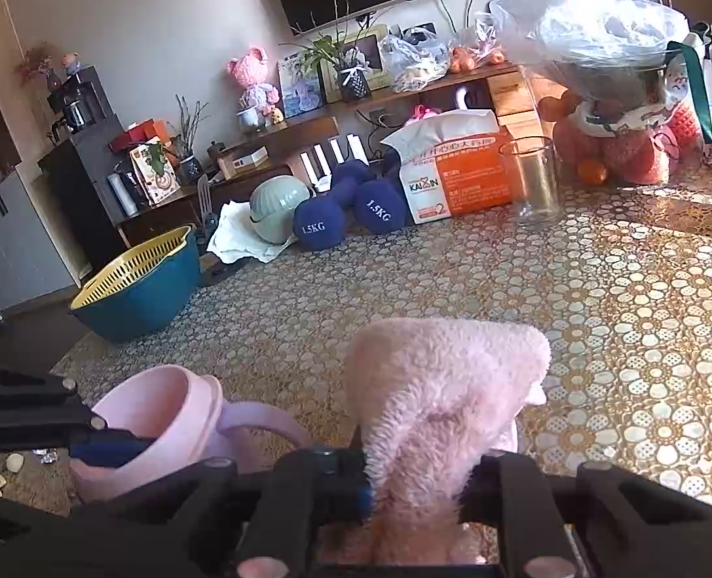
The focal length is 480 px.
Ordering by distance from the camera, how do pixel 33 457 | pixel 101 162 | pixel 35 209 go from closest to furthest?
pixel 33 457 < pixel 101 162 < pixel 35 209

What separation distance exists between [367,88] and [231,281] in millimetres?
1451

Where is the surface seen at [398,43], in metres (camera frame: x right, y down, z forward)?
(0.121, -0.808, 1.457)

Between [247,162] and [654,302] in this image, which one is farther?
[247,162]

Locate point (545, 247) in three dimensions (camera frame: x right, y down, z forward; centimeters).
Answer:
(16.3, -3.7, 40.0)

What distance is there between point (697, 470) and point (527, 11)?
410 mm

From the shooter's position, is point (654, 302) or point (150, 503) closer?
point (150, 503)

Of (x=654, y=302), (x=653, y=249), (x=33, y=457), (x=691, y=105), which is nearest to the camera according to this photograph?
(x=654, y=302)

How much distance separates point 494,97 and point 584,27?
124.4cm

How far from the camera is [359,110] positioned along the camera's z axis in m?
1.878

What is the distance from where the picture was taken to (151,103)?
2.325 metres

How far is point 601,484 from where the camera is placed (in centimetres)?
7.2

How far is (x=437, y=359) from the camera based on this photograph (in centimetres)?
11.2

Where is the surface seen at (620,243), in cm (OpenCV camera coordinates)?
(21.9, -4.0, 36.4)

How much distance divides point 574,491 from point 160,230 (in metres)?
2.549

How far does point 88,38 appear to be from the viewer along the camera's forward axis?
2.196 m

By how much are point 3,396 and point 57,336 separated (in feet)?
8.913

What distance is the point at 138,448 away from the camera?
7.61 inches

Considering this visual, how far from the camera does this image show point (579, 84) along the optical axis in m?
0.403

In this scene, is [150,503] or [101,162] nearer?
[150,503]

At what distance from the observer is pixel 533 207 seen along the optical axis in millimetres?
437

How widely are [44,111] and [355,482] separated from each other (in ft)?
10.855

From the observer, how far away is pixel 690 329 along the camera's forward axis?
9.97 inches
